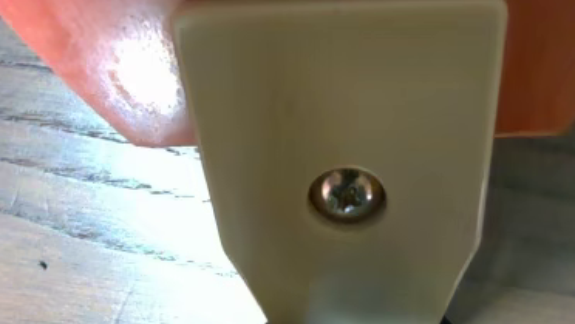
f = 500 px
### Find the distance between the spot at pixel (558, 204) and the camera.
Depth: 3.0 in.

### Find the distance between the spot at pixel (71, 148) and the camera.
Depth: 3.2 in.

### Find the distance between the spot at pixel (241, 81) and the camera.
Depth: 2.2 in.

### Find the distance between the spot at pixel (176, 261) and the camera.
Depth: 3.6 in.

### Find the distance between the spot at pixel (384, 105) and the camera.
Depth: 2.2 in.

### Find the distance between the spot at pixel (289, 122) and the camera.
Depth: 2.3 in.

